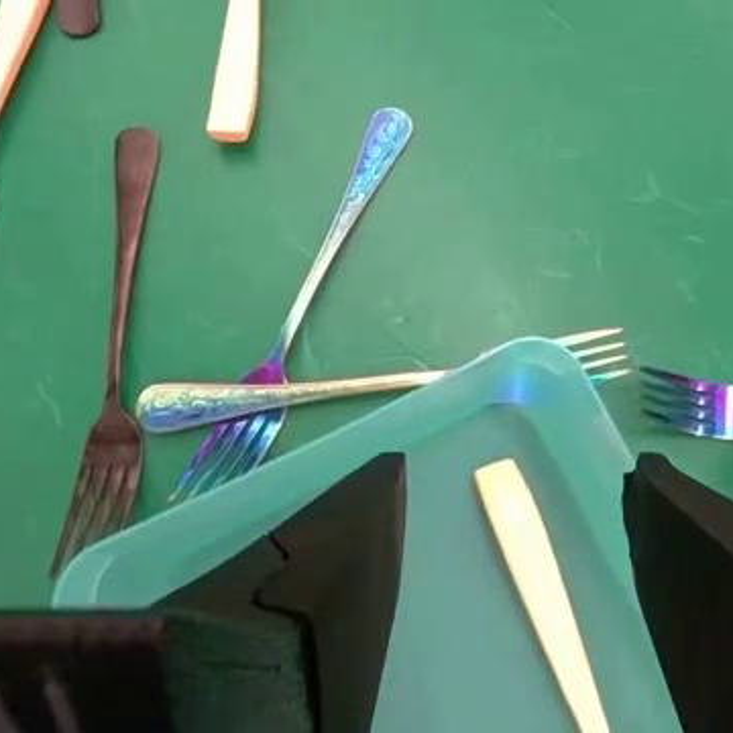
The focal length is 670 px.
(1) To crop the cream handle at (530, 560) out of this picture while leaving the dark grey fork at (121, 328) in, which edge, left or right, should the crop come from?
Solution: Right.
(2) Which way should the gripper drift, left or right, to bump into the dark grey fork at (121, 328)?
Solution: Left.
(3) If pixels are streamed from the bottom row upward, does the cream handle at (530, 560) arrive before the dark grey fork at (121, 328)?
Solution: Yes.
